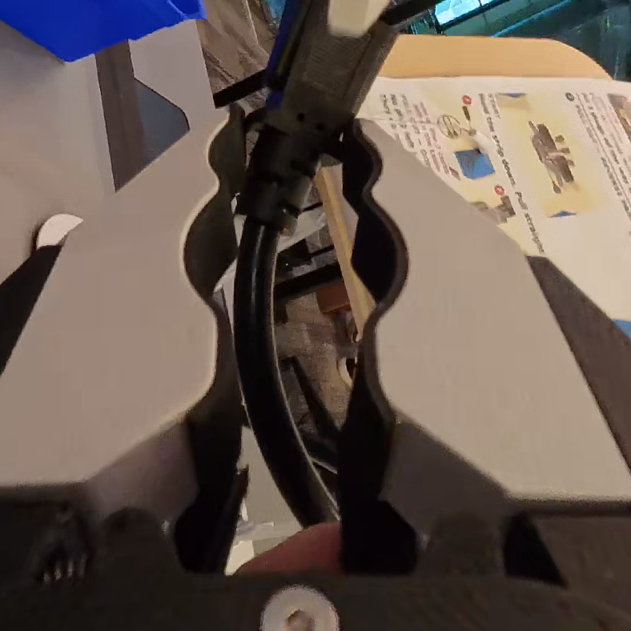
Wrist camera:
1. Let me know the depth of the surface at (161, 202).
About 10.1 centimetres.
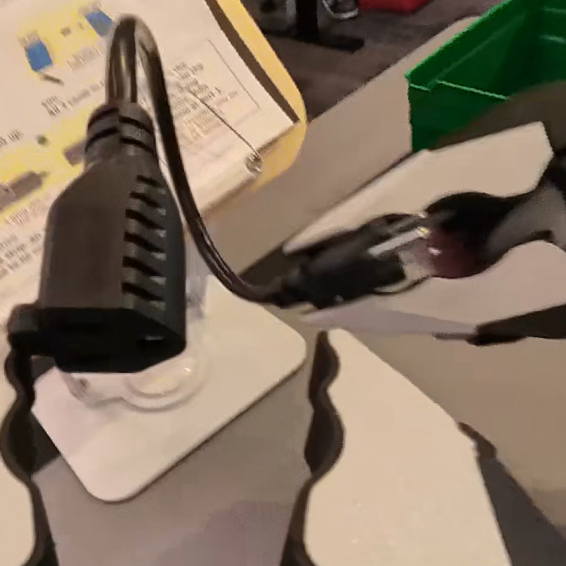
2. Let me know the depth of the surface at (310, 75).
About 253.5 centimetres.
